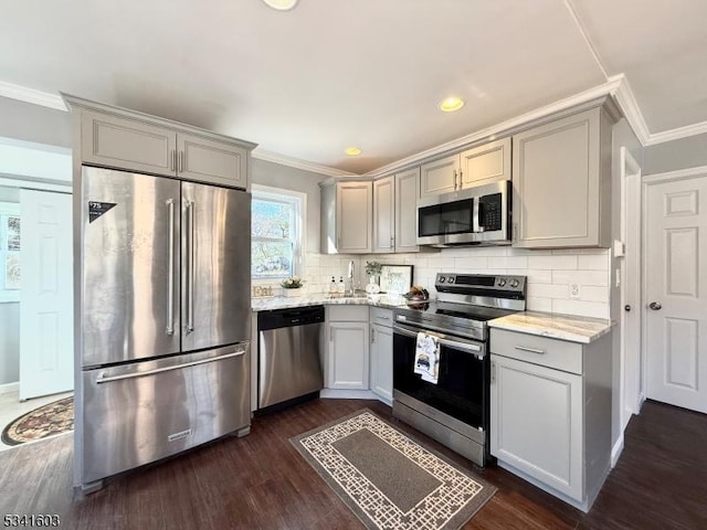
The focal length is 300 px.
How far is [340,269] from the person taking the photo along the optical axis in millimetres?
3807

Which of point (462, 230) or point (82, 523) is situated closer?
point (82, 523)

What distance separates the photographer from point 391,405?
2785 mm

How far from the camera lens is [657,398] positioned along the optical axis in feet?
9.30

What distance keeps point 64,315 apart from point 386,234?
11.2 feet

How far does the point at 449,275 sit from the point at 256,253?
2.00 m

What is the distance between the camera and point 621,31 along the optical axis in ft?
4.84

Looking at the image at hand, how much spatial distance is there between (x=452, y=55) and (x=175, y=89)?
1.74 metres

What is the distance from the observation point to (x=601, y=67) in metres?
1.73

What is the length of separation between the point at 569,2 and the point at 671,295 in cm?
277

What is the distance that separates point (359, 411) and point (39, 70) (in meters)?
3.27

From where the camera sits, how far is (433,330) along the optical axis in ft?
7.42

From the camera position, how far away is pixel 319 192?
12.0 ft

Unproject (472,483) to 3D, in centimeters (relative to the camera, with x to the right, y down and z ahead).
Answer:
(71, 131, 183)

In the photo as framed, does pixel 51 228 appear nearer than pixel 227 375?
No

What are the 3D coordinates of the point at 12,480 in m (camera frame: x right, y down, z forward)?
(-2.05, 1.30, 1.83)

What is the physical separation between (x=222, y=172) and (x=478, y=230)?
1.98 metres

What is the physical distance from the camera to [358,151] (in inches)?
122

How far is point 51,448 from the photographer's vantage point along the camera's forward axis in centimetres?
215

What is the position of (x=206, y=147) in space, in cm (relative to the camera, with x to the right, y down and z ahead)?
(-106, -84, 218)

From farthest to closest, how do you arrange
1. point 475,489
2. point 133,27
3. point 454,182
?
1. point 454,182
2. point 475,489
3. point 133,27

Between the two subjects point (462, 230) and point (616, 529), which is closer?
point (616, 529)

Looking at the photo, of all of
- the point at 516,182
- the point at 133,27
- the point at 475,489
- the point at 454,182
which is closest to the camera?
the point at 133,27
